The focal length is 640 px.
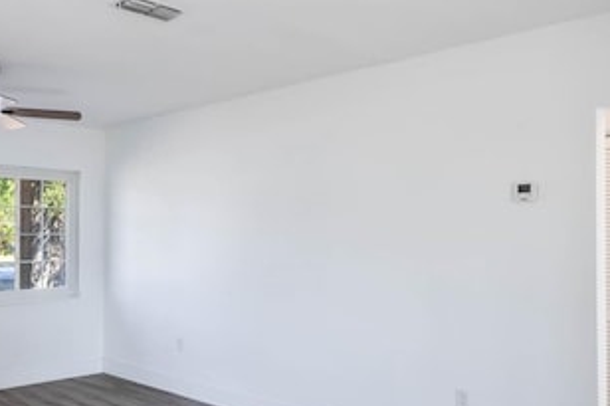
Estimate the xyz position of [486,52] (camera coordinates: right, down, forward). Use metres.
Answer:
(1.07, -0.91, 4.00)

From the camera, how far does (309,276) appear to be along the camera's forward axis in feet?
16.0

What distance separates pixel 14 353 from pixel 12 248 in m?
1.04

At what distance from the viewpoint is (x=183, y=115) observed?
5.92 metres

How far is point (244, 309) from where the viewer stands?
5350 mm

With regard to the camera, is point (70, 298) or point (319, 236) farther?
point (70, 298)

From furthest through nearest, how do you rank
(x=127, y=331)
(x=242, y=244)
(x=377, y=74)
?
(x=127, y=331) > (x=242, y=244) > (x=377, y=74)

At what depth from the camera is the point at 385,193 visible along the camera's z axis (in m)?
4.46

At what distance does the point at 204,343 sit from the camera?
18.6 ft

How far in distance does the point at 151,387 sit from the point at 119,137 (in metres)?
2.59

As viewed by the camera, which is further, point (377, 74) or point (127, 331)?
point (127, 331)

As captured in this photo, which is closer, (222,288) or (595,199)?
(595,199)

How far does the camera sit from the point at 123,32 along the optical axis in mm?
3551

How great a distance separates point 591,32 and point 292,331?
286 centimetres

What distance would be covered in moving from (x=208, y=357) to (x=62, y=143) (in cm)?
272

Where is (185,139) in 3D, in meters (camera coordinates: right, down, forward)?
(-1.14, -0.59, 5.89)

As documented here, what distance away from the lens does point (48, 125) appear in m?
6.25

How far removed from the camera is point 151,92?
5094 millimetres

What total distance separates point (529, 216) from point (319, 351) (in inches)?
72.4

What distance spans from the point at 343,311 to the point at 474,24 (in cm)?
213

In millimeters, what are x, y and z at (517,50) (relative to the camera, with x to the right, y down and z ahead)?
(1215, -886, 3880)

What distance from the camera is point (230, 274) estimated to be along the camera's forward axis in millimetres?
5473

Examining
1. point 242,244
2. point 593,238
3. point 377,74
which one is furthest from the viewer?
point 242,244
